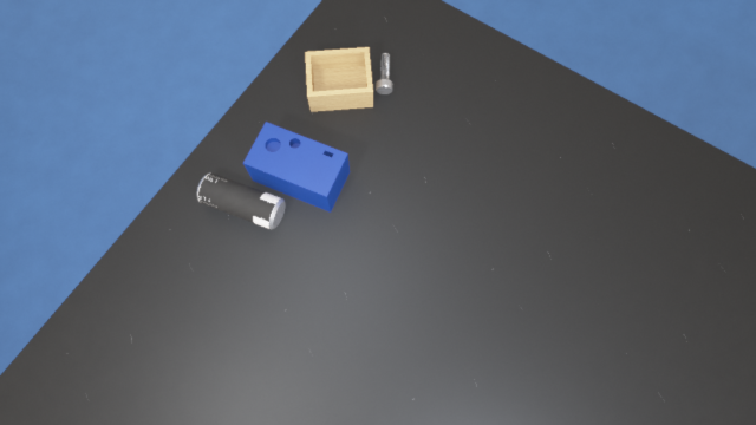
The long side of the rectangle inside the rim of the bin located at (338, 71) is 9.3 cm.
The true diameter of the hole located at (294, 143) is 1.8 cm.
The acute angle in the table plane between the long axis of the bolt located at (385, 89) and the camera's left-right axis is 88°.
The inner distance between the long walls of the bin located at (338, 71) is 7.1 cm.
